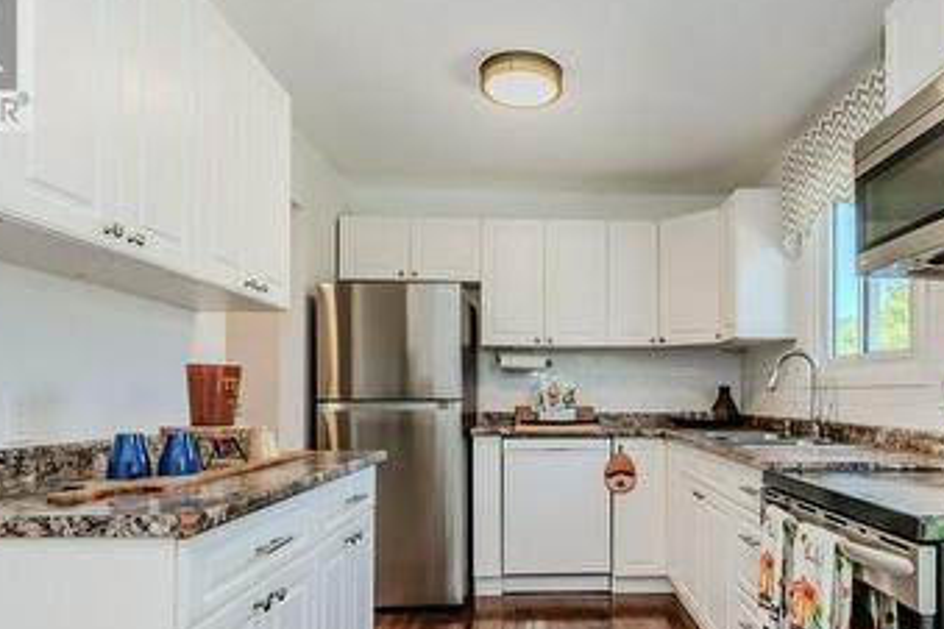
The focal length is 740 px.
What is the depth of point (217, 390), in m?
2.35
